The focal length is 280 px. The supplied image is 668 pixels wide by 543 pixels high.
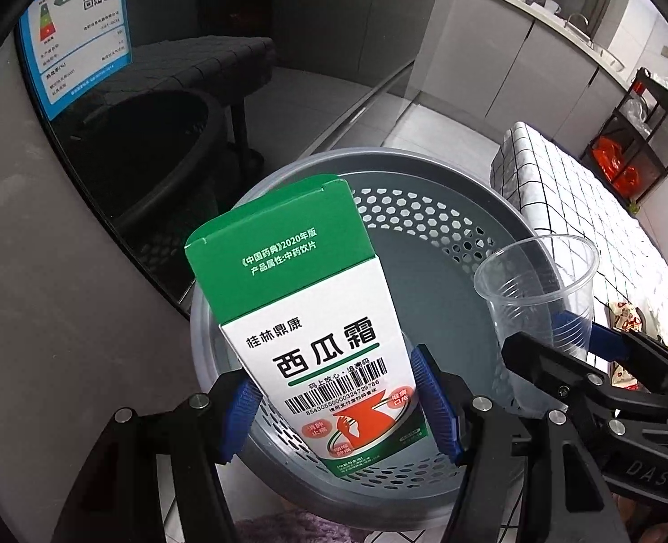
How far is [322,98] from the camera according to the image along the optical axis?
0.883 feet

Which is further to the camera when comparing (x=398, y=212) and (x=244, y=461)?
(x=398, y=212)

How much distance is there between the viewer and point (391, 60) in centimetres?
42.3

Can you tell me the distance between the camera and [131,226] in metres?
0.120

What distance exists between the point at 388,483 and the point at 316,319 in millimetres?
133

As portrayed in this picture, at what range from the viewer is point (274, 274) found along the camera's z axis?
0.236 feet

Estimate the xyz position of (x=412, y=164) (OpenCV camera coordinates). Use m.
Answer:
(0.066, -0.091, 0.212)

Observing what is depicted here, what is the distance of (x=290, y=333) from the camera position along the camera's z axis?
76 mm

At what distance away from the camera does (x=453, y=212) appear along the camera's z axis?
9.11 inches

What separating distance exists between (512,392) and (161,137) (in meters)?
0.298

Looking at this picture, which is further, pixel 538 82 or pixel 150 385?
pixel 538 82

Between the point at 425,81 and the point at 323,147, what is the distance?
3.721 feet

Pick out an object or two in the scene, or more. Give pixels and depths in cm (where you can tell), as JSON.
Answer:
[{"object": "blue energy label", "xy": [79, 37]}, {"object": "purple fuzzy fabric", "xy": [287, 535]}, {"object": "green-and-white medicine carton", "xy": [305, 315], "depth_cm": 7.6}, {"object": "round grey perforated waste basket", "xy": [431, 176], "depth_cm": 21.6}]

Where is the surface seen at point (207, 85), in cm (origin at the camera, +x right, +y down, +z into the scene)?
(-7.3, -10.7, 11.9)

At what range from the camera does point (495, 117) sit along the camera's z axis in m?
1.019

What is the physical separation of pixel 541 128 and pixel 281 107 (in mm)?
1379

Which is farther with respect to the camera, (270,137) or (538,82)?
(538,82)

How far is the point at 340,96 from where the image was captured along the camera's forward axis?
31.0 centimetres
